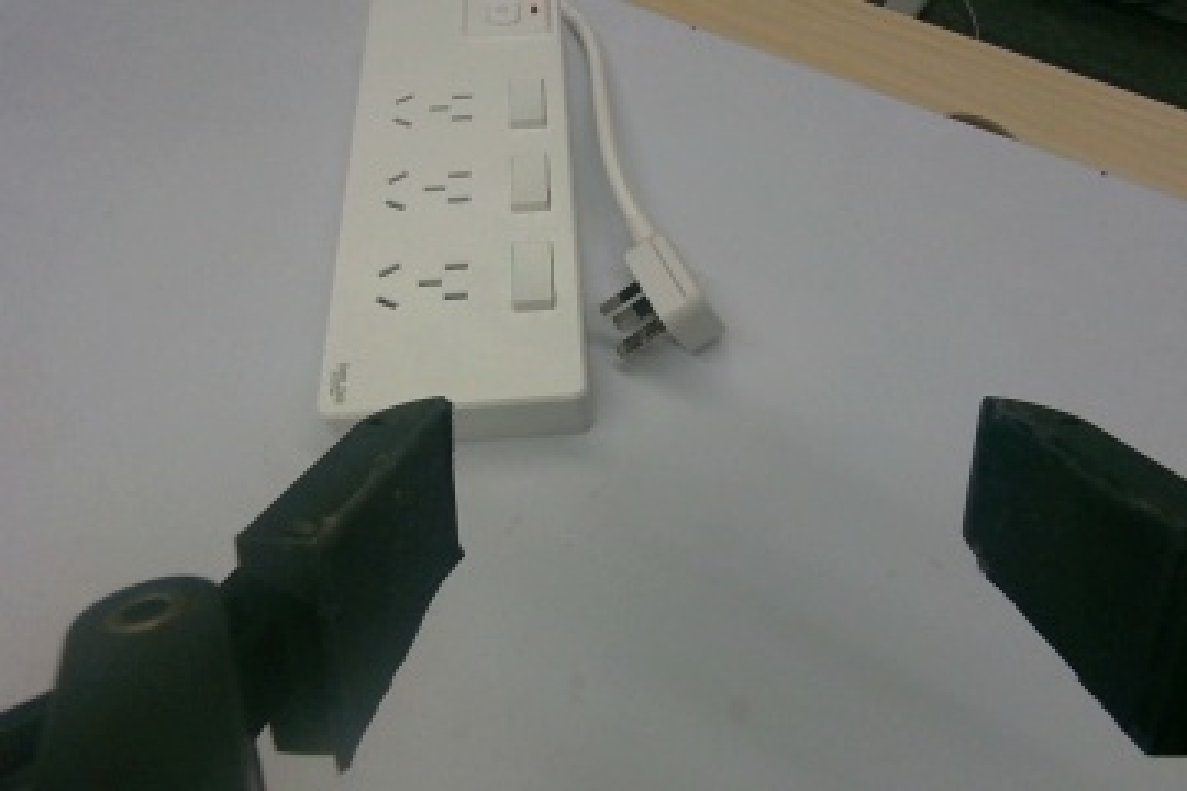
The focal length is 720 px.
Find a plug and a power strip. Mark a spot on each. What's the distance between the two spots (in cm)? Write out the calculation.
Plug: at (657, 308), depth ≈ 23.8 cm
Power strip: at (453, 324), depth ≈ 23.9 cm
Difference in the image plane ≈ 6.8 cm
Depth difference = 23.9 − 23.8 = 0.1 cm
Straight-line distance = √(difference in the image plane² + depth difference²) = √(6.8² + 0.1²) = 6.8 cm
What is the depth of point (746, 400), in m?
0.255
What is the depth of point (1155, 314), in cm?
27.5
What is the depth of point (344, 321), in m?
0.240
